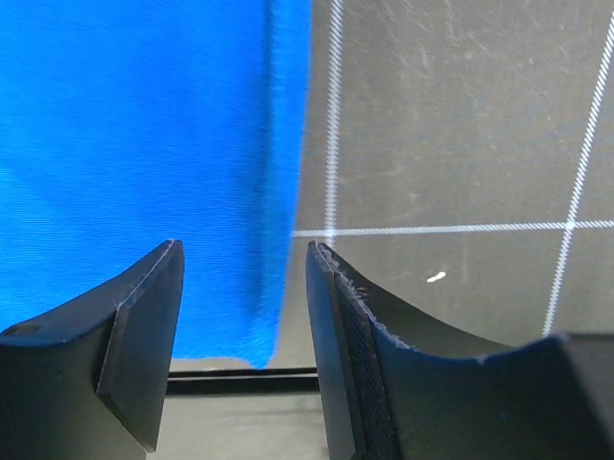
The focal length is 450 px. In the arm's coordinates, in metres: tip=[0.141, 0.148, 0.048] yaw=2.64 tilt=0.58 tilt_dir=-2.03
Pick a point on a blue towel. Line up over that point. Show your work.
Blue towel: pixel (96, 84)
Where the gripper would land: (247, 217)
Offset right in the picture ≈ -0.058 m
Offset up in the picture ≈ 0.054 m
Picture right, in the arm's axes = (cos(yaw), sin(yaw)) = (cos(2.64), sin(2.64)) = (-0.877, 0.481)
Picture up, in the arm's axes = (-sin(yaw), cos(yaw)) = (-0.481, -0.877)
Move = offset right * picture right + offset up * picture up = -0.058 * (-0.877, 0.481) + 0.054 * (-0.481, -0.877) = (0.025, -0.075) m
Target = tip + move = (0.141, 0.148) + (0.025, -0.075) = (0.166, 0.073) m
Length of the move = sqrt(0.025^2 + (-0.075)^2) = 0.079 m
Already lined up (within 0.02 m)? 0.079 >= 0.02, so no
